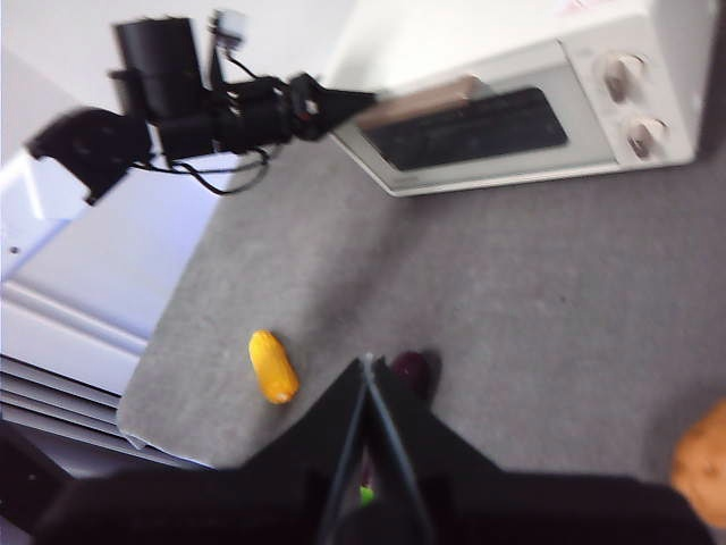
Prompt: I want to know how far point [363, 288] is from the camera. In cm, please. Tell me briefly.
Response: Around 69.2 centimeters.

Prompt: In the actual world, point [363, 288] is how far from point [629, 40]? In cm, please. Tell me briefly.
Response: Roughly 41.9 centimeters.

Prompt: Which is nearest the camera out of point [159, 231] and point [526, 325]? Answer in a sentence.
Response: I'd say point [526, 325].

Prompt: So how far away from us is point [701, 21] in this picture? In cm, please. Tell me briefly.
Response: 48.0 centimeters or so.

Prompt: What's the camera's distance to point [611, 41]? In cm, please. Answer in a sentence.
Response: Point [611, 41] sits about 38.7 centimeters away.

